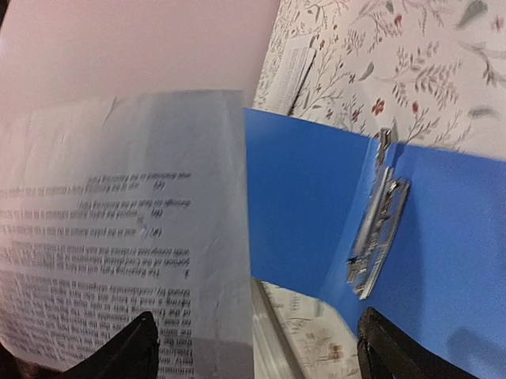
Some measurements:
Question: If this photo were flipped top-to-bottom, on which side of centre would the blue cover at pixel 439,287 be: right or left?
Answer: right

Question: If you faced the camera, which of your ears, right or left, would be farther from the blue cover at pixel 439,287?
Answer: right

